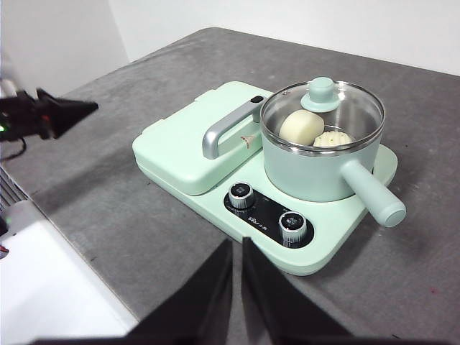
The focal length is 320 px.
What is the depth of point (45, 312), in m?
0.419
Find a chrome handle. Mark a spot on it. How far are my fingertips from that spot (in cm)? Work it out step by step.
Where the fingertips would meet: pixel (238, 249), depth ≈ 12.3 cm
Chrome handle: pixel (226, 126), depth ≈ 45.8 cm
Forward = object depth − fingertip depth = 45.8 − 12.3 = 33.5 cm
Right of the fingertips ≈ -1.4 cm
Down from the fingertips ≈ -9.3 cm
Distance = √(forward² + right² + down²) = √(33.5² + (-1.4)² + (-9.3)²) = 34.8 cm
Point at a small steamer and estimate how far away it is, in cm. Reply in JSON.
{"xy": [321, 154], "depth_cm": 37.1}
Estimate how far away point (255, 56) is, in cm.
90.7
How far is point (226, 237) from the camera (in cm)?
46.8
